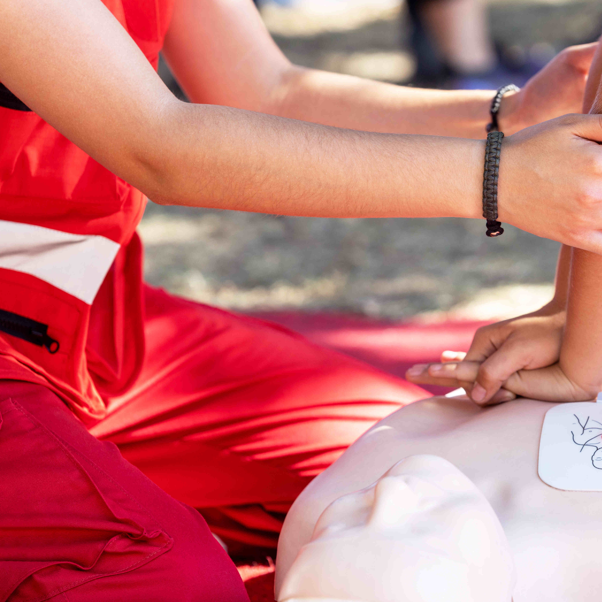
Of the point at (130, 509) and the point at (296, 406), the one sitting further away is the point at (296, 406).
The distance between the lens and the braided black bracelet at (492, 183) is eighty-nine centimetres.
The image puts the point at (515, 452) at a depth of ninety-one centimetres.
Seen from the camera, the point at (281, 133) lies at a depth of eighty-nine centimetres.
